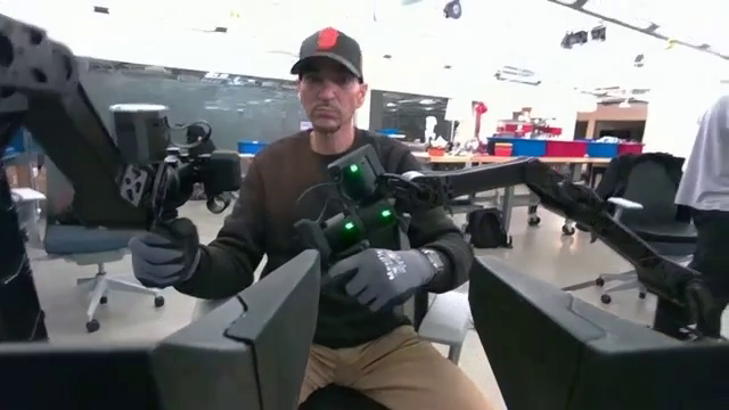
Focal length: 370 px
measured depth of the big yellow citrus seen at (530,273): Not in view.
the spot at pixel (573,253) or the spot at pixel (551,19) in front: The spot at pixel (573,253).
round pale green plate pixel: Round pale green plate not visible.
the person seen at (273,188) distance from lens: 0.82 metres.
